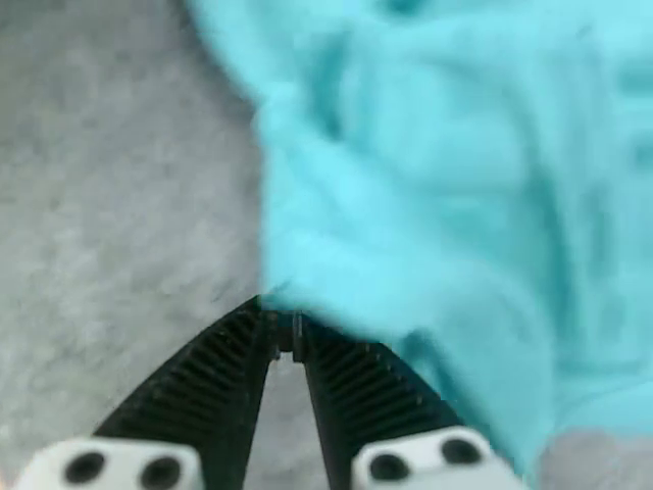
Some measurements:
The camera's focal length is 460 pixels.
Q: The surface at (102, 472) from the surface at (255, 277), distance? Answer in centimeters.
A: 8.5 centimeters
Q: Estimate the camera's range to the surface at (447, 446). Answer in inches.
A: 3.1 inches
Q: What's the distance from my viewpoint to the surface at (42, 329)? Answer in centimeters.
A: 14.9 centimeters
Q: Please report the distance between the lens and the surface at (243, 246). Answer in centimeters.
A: 14.7 centimeters
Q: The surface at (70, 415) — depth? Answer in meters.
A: 0.163 meters
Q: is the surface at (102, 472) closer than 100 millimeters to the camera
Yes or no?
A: yes
